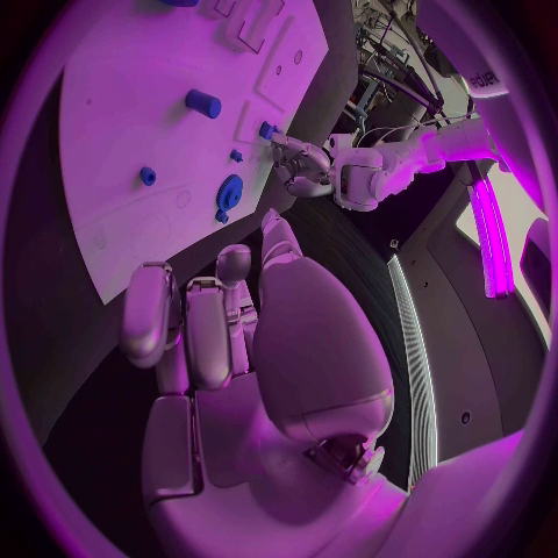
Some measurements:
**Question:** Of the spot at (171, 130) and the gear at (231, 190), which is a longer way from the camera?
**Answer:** gear at (231, 190)

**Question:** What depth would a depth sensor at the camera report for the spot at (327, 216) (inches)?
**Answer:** 82.3

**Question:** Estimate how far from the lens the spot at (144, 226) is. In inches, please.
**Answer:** 5.9

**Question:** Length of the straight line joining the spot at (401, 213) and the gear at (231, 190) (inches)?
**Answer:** 134.4

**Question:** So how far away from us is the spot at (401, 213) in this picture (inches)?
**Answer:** 92.2

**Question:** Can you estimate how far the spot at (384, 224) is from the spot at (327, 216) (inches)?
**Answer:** 56.3

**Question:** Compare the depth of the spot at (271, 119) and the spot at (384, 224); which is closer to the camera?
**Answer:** spot at (271, 119)

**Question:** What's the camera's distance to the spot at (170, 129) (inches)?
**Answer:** 4.1

